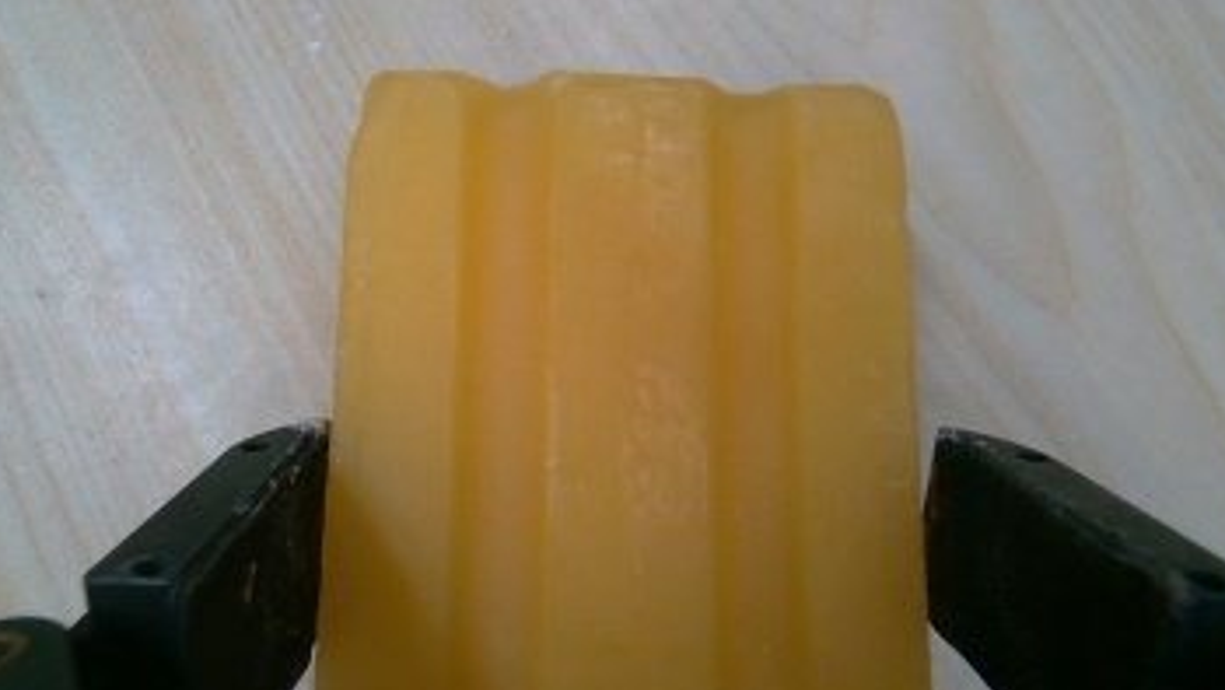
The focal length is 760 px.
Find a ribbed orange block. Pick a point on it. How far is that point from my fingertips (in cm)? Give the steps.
Where the fingertips would meet: at (611, 450), depth: about 11.2 cm
Ribbed orange block: at (621, 653), depth: about 8.8 cm
Ahead = object depth - fingertip depth = 8.8 - 11.2 = -2.4 cm
Right of the fingertips: about -0.1 cm
Down from the fingertips: about 2.2 cm
Total distance = sqrt(ahead^2 + right^2 + down^2) = sqrt((-2.4)^2 + (-0.1)^2 + 2.2^2) = 3.3 cm
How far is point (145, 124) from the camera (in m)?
0.13
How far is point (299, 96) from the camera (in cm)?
12.9
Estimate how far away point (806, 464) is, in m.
0.09
